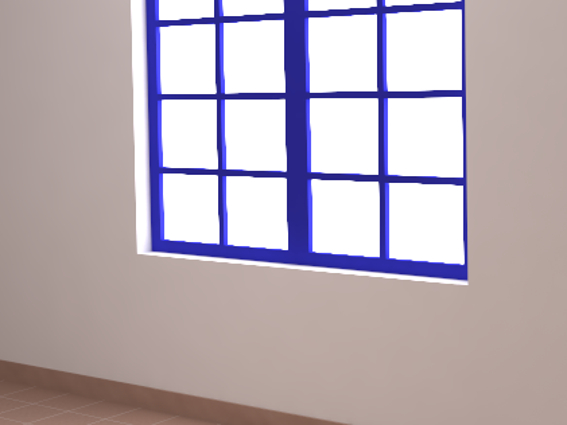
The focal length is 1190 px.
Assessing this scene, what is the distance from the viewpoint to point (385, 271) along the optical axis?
189 inches

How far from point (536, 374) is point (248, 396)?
1376 millimetres

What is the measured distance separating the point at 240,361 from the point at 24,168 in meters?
1.57

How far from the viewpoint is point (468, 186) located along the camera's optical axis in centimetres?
443

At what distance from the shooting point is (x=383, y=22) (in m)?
4.70

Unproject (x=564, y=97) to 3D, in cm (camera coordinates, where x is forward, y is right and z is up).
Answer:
(415, 99, 40)

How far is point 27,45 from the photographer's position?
584 centimetres

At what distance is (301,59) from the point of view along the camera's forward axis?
4958 mm

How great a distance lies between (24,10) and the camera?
19.1 ft

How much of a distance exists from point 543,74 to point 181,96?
1828mm

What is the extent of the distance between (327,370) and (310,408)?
0.19 m

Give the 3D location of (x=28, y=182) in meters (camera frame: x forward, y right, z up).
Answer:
(5.92, -1.25, 0.15)

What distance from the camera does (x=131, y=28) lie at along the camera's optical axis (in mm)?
5404

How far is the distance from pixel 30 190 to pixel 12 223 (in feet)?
0.74

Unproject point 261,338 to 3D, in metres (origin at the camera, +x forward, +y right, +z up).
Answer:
(5.10, -0.09, -0.53)

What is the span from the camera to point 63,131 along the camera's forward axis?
574 centimetres

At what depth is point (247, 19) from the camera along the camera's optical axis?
5114 millimetres

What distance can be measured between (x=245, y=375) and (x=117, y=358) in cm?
77
